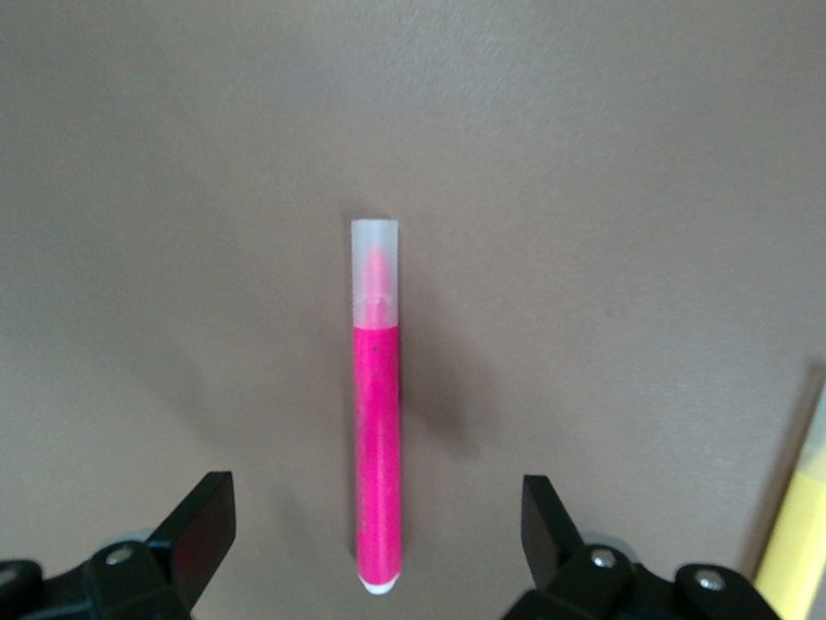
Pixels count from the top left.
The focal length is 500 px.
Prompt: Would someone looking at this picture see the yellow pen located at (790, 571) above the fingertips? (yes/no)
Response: No

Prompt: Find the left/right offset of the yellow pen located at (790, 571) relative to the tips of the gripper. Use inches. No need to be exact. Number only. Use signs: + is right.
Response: 6

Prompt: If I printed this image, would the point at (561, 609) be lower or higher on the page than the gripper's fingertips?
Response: Lower

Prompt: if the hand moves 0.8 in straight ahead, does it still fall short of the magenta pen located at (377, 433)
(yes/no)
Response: No

